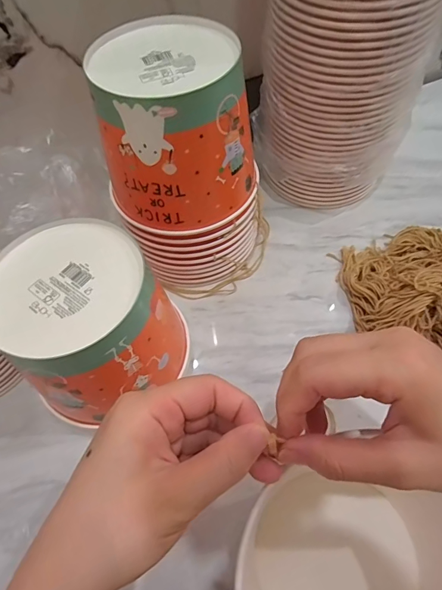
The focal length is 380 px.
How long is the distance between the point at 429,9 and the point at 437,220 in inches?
9.65

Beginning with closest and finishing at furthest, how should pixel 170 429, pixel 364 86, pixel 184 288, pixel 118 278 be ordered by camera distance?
pixel 170 429 → pixel 118 278 → pixel 364 86 → pixel 184 288

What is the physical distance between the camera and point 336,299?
1.457ft

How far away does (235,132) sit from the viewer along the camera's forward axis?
33.6 centimetres

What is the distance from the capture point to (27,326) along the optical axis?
0.284m

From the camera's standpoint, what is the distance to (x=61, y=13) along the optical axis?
39.0 centimetres

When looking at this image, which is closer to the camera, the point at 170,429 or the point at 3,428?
the point at 170,429

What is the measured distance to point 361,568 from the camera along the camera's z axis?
304 millimetres

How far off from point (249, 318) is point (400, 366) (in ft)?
0.892

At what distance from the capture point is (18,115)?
0.441m

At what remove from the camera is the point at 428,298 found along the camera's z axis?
0.364 meters

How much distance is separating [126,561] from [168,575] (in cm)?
19.7

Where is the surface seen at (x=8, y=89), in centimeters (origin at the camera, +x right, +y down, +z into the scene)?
(-23.3, -22.5, 41.7)

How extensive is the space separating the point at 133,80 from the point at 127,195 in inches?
4.03

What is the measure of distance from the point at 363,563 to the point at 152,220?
1.152ft

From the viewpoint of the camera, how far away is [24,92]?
426mm

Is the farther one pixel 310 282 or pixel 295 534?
pixel 310 282

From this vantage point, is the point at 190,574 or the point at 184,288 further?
the point at 184,288

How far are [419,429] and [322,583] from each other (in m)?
0.205

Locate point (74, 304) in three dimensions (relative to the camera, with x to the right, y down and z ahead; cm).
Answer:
(-11.4, 0.8, 29.6)

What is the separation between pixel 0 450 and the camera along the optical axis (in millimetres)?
381

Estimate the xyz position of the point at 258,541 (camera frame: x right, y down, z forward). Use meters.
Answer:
(0.030, 0.200, 0.309)

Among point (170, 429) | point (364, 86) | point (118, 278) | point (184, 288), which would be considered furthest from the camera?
point (184, 288)
